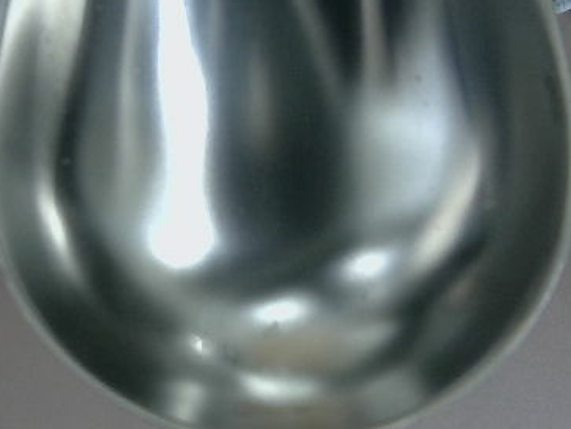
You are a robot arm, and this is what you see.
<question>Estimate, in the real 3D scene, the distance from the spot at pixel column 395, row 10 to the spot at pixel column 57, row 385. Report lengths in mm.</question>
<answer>Around 288 mm, point to point.</answer>
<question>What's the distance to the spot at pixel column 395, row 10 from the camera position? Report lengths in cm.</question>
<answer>Approximately 10.2 cm.</answer>
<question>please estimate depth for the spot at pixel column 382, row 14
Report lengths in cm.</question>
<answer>It's about 10.3 cm away.</answer>
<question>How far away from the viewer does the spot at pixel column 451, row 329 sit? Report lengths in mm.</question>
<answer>Its depth is about 98 mm.</answer>
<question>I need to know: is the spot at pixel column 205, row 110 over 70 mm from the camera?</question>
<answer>Yes.</answer>
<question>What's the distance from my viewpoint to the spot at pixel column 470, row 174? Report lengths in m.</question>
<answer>Around 0.100 m.</answer>
